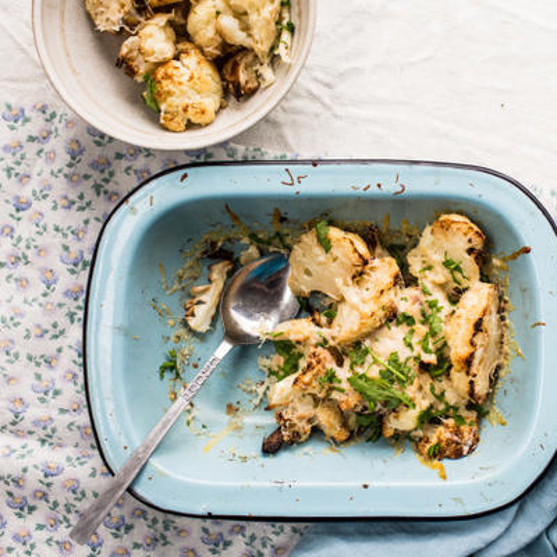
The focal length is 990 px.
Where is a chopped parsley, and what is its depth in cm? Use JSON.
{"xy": [379, 391], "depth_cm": 60.0}
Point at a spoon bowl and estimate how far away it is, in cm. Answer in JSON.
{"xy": [258, 300], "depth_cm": 64.2}
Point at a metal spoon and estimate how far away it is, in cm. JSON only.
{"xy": [240, 326], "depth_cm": 64.1}
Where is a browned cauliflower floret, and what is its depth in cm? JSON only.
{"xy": [475, 341], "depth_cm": 59.5}
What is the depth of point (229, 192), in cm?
59.0
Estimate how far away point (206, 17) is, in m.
0.584
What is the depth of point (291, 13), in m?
0.589
